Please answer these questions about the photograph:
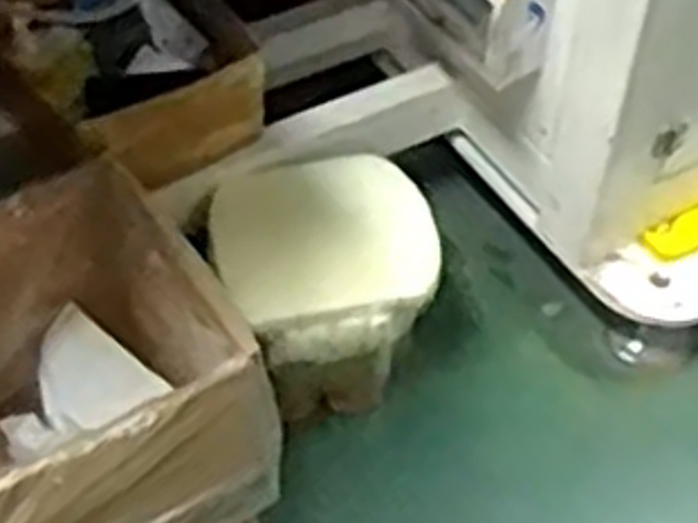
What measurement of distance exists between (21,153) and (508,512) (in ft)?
2.529

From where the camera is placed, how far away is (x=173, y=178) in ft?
5.514

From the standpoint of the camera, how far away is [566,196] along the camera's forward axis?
5.880 ft

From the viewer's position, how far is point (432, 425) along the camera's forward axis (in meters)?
1.758

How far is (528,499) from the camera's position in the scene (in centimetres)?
172.2

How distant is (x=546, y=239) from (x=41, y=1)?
750 millimetres

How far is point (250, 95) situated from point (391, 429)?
465mm

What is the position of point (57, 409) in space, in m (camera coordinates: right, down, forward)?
(-0.364, 0.185, 1.664)

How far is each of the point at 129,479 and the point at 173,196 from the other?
463 mm

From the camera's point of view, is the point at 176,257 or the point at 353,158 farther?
the point at 353,158

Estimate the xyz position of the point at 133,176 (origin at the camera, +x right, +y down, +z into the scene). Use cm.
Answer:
(-26.4, -10.4, 163.8)

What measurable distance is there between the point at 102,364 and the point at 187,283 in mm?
253

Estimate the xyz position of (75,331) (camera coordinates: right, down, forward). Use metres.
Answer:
(-0.339, 0.086, 1.653)

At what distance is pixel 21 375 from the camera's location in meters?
1.661

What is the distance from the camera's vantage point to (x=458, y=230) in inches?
75.89

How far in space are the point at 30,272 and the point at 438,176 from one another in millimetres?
626

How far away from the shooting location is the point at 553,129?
175.5 centimetres

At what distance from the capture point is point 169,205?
1.722m

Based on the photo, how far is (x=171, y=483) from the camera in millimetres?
1415
